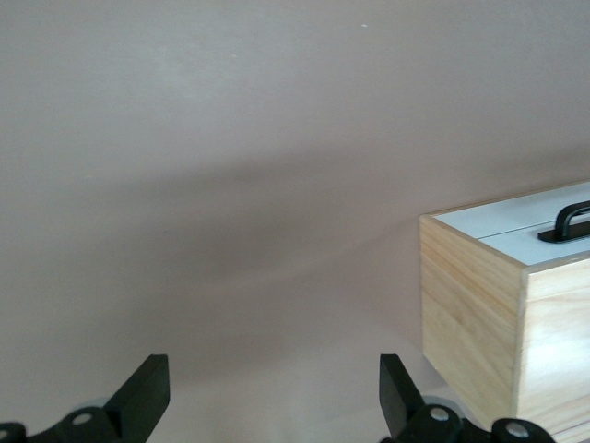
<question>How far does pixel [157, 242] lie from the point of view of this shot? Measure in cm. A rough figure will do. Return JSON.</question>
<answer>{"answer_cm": 46}</answer>
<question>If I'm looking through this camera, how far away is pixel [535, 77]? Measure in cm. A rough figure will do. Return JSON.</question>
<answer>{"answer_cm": 50}</answer>
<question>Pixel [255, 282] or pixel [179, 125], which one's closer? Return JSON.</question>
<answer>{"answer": "pixel [179, 125]"}</answer>
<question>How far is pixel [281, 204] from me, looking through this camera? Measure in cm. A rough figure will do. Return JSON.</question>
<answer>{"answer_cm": 48}</answer>
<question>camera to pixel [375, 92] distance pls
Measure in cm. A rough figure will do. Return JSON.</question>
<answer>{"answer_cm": 46}</answer>
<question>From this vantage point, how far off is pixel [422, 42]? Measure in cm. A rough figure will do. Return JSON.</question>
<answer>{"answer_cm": 45}</answer>
